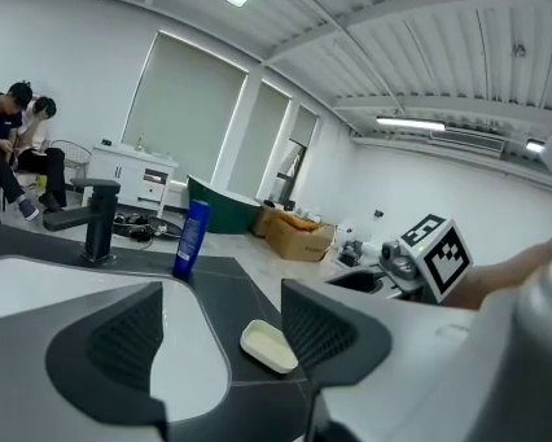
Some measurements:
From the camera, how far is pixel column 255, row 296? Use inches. Depth: 19.9 in.
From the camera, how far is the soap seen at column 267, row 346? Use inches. Depth: 13.7 in.
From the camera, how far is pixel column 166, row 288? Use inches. Depth: 15.2 in.
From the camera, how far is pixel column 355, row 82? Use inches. Depth: 111.3 in.
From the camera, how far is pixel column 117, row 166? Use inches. Depth: 66.1 in.
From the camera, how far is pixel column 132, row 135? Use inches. Depth: 82.6 in.
